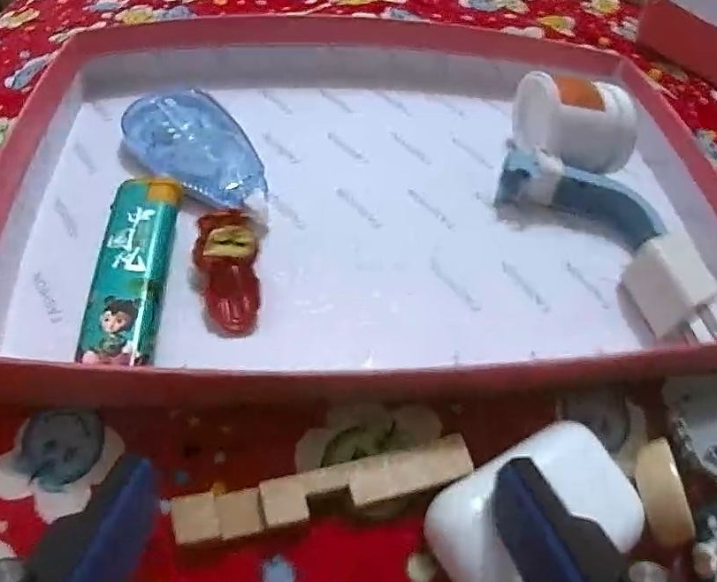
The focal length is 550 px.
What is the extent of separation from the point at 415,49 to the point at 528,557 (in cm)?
22.4

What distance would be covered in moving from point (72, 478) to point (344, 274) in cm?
10.4

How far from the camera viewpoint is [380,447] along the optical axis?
0.143 meters

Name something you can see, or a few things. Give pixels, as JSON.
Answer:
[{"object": "wooden block chain", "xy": [319, 491]}]

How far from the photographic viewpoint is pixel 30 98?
0.169m

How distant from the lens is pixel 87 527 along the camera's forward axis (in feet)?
0.255

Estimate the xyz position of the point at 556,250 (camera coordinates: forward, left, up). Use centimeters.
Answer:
(19.5, -7.5, 1.6)

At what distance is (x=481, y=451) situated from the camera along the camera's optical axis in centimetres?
14.6

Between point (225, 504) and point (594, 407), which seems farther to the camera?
point (594, 407)

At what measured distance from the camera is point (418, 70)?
0.247 meters

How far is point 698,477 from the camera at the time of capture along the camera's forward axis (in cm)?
14.1

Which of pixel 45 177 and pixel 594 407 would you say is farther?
pixel 45 177

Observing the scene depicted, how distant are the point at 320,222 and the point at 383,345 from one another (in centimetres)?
5.2

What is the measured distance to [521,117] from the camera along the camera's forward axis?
221mm

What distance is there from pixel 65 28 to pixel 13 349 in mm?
287

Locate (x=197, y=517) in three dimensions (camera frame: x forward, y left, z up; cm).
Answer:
(12.0, 3.9, -5.5)

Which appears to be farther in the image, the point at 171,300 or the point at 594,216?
the point at 594,216

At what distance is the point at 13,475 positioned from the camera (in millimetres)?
122
